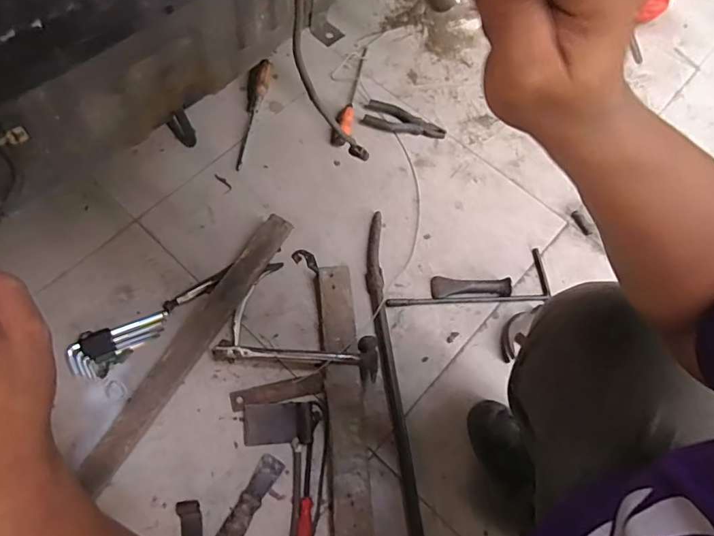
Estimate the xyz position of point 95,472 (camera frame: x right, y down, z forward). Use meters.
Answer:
(-0.389, 0.303, 0.671)

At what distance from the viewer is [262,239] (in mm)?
828

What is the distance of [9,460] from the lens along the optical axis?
0.709 feet

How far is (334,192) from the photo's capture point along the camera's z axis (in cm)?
94.4

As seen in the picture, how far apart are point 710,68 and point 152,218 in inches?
51.77

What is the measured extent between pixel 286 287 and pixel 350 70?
1.766 ft

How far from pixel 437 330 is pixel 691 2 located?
117.9 cm

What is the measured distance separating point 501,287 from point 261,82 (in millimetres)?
651

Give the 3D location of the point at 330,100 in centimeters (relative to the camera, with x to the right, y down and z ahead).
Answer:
(-6.1, -35.9, 103.1)

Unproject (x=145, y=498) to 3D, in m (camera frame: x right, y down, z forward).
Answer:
(-0.312, 0.340, 0.671)

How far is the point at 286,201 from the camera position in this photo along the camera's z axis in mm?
923

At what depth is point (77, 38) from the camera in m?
0.24

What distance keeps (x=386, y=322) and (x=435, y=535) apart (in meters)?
0.33

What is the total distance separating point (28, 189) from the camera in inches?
16.81

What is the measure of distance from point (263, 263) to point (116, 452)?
37.3 centimetres

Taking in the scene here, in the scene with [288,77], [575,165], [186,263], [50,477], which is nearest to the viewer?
[50,477]

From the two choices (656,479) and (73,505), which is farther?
(656,479)

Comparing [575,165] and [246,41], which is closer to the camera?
[575,165]

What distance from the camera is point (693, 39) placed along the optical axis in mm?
1248

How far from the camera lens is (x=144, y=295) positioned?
0.80m

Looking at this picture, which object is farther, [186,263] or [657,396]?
[186,263]

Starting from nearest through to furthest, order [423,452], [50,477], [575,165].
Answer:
1. [50,477]
2. [575,165]
3. [423,452]

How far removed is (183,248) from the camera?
0.86 meters
